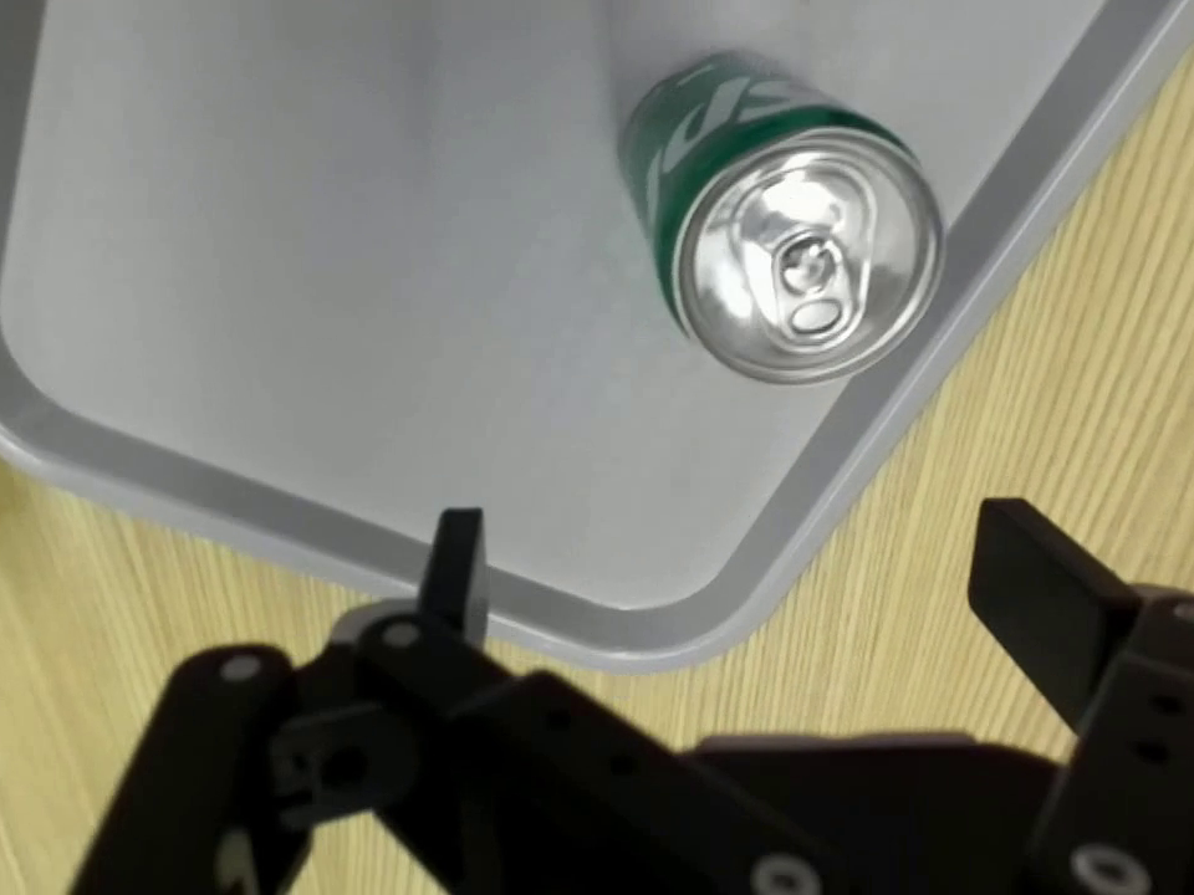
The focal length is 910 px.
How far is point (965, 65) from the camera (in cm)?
25.9
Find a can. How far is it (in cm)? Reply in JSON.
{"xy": [785, 203], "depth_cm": 17.4}
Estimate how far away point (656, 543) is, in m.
0.341
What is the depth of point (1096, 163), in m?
0.257
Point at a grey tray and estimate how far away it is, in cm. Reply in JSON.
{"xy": [282, 302], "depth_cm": 29.4}
